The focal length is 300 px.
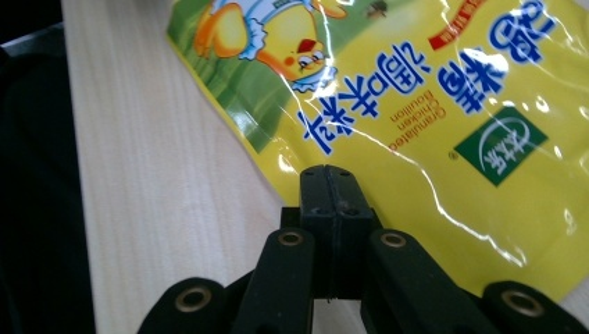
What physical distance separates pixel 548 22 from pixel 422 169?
0.078 meters

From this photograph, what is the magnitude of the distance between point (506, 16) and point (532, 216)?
0.079 meters

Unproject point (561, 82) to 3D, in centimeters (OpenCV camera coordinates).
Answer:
(10.3, -3.2, 11.5)

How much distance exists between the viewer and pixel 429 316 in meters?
0.047

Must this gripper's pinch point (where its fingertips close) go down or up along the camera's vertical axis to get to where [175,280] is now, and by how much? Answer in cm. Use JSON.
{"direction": "down", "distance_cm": 3.7}

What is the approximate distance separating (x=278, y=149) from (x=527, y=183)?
0.092 metres

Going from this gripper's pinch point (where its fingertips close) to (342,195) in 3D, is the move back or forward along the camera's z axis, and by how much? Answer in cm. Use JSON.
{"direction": "back", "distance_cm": 3.2}

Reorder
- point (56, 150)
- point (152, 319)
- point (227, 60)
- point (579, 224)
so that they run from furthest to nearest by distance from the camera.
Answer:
point (56, 150)
point (227, 60)
point (579, 224)
point (152, 319)

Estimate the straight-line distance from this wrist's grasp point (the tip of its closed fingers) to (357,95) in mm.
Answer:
38

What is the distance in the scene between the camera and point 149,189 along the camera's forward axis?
0.437ft

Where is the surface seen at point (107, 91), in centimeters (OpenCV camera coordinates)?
(-9.9, -4.0, 15.9)

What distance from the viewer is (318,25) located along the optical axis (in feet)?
0.407

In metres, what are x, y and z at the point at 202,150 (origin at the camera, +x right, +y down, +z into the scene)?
(-0.042, -0.007, 0.137)

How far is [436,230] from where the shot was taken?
0.357 feet

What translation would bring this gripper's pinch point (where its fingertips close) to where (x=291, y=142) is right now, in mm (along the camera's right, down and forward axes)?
(-10, -16, 7)

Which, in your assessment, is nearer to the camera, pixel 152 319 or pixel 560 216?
pixel 152 319

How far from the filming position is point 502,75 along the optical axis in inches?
4.59

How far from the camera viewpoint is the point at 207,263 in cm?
11.7

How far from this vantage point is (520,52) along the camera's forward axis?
0.118 metres

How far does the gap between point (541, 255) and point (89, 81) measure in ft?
0.718

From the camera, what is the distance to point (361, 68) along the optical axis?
0.118 meters

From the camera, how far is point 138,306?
114mm

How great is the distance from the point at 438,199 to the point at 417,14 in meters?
0.075

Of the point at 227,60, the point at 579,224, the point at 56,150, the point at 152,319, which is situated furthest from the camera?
the point at 56,150

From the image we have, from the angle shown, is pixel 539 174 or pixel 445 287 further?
pixel 539 174

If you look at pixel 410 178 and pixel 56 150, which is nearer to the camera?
pixel 410 178

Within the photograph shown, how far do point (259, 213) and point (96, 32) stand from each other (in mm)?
153
